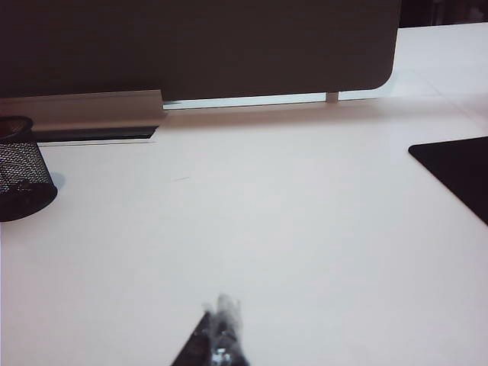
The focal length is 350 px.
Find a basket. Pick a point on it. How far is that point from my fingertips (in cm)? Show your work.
Where the fingertips would meet: at (215, 316), depth ≈ 9.6 cm
Basket: at (22, 179), depth ≈ 41.3 cm
Ahead = object depth - fingertip depth = 41.3 - 9.6 = 31.7 cm
Right of the fingertips ≈ -25.9 cm
Down from the fingertips ≈ -4.0 cm
Distance = √(ahead² + right² + down²) = √(31.7² + (-25.9)² + (-4.0)²) = 41.1 cm
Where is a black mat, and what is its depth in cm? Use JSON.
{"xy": [457, 171], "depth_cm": 42.1}
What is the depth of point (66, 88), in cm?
68.2
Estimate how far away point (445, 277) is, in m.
0.29
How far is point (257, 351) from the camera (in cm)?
24.5
